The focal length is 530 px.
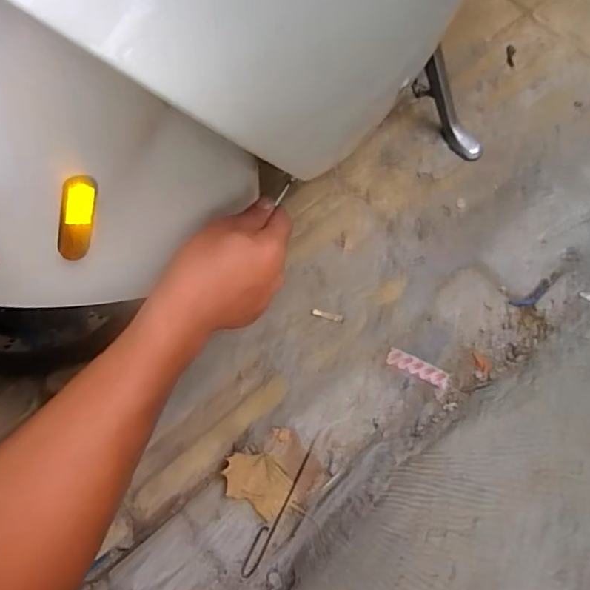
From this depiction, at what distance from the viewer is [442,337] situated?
27.29 inches

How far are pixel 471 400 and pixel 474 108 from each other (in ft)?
1.554

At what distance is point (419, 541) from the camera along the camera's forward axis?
546mm

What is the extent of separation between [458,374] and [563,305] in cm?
17.8

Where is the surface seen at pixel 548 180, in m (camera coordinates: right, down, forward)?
(0.368, -0.168, 0.798)

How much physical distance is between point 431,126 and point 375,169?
0.128m

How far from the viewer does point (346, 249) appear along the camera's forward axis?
0.735 meters

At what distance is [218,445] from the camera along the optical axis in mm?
623

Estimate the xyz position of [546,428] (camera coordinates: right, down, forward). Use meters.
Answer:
(0.281, 0.150, 0.614)

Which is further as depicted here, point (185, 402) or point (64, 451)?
point (185, 402)

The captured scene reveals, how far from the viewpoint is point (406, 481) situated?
0.590 m

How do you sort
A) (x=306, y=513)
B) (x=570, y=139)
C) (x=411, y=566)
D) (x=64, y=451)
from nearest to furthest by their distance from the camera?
1. (x=64, y=451)
2. (x=411, y=566)
3. (x=306, y=513)
4. (x=570, y=139)

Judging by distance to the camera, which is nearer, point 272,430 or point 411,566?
point 411,566

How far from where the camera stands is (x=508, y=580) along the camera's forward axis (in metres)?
0.524

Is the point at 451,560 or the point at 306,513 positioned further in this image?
the point at 306,513

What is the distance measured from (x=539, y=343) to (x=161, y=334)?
1.746ft

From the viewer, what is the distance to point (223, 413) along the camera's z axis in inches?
25.27

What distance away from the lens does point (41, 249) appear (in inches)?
13.97

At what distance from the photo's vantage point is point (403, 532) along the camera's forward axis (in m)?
0.554

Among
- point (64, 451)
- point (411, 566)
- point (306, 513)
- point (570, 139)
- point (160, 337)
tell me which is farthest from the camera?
point (570, 139)

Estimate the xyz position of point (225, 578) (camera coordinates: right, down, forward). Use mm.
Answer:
(-76, 301, 565)

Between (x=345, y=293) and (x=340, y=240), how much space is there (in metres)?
0.081

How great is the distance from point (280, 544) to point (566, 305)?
1.553 ft
